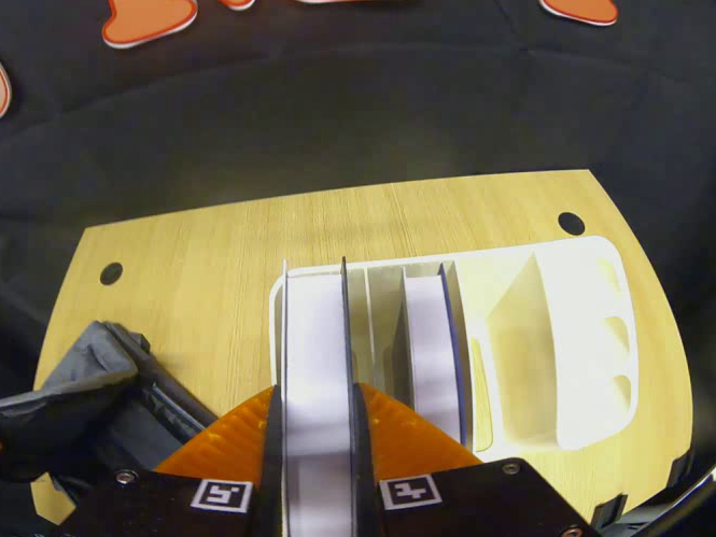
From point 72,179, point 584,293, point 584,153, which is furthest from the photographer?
point 584,153

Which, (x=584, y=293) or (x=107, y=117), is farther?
(x=107, y=117)

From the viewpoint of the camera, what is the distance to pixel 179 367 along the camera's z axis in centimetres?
44.9

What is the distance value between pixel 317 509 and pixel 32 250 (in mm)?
985

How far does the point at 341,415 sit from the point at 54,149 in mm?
612

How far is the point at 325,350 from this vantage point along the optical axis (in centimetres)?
15.8

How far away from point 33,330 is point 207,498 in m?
1.13

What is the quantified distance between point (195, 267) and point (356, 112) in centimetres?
38.6

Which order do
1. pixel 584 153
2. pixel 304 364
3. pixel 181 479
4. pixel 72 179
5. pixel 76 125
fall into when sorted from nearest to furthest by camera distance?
1. pixel 181 479
2. pixel 304 364
3. pixel 76 125
4. pixel 72 179
5. pixel 584 153

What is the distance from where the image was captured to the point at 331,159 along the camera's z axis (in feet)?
1.73

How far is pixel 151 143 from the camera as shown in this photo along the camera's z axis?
0.43m

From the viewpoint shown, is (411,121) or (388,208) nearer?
(411,121)

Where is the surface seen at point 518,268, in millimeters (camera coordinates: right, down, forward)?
(162, 2, 323)

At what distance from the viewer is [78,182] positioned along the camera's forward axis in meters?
0.47

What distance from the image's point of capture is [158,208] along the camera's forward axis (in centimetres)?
58.6

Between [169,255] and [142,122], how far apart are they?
0.928ft

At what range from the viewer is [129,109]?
0.35 meters

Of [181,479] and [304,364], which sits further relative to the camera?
[304,364]

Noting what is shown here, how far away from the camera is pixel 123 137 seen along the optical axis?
1.309 ft

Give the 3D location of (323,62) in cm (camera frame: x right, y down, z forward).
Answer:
(-3.2, -28.2, 35.3)

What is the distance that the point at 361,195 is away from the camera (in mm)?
595

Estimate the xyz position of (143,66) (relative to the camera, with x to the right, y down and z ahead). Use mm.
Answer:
(-251, -281, 294)
